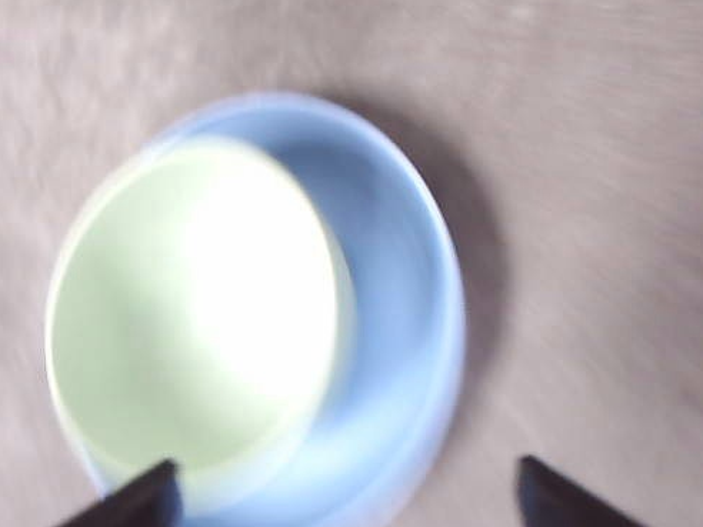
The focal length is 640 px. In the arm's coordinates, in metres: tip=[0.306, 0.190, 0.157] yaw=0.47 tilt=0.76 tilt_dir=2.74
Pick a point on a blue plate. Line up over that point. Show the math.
Blue plate: pixel (370, 447)
Where the gripper would land: (528, 465)
Gap right in the picture ≈ -0.058 m
Gap up in the picture ≈ 0.005 m
Picture right, in the arm's axes = (cos(yaw), sin(yaw)) = (cos(0.47), sin(0.47)) = (0.892, 0.453)
Picture up, in the arm's axes = (-sin(yaw), cos(yaw)) = (-0.453, 0.892)
Move = gap right · picture right + gap up · picture up = -0.058 · (0.892, 0.453) + 0.005 · (-0.453, 0.892) = (-0.054, -0.022) m
Goal = tip + move = (0.306, 0.190) + (-0.054, -0.022) = (0.252, 0.168) m
Distance to move = √((-0.054)² + (-0.022)²) = 0.058 m
Lined up already (within 0.02 m)? 0.058 ≥ 0.02, so no
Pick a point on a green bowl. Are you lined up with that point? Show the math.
Green bowl: pixel (199, 314)
Where the gripper would land: (528, 465)
Gap right in the picture ≈ -0.140 m
Gap up in the picture ≈ 0.063 m
Picture right, in the arm's axes = (cos(yaw), sin(yaw)) = (cos(0.47), sin(0.47)) = (0.892, 0.453)
Picture up, in the arm's axes = (-sin(yaw), cos(yaw)) = (-0.453, 0.892)
Move = gap right · picture right + gap up · picture up = -0.140 · (0.892, 0.453) + 0.063 · (-0.453, 0.892) = (-0.153, -0.007) m
Goal = tip + move = (0.306, 0.190) + (-0.153, -0.007) = (0.153, 0.183) m
Distance to move = √((-0.153)² + (-0.007)²) = 0.153 m
Lined up (within 0.02 m)? 0.153 ≥ 0.02, so no
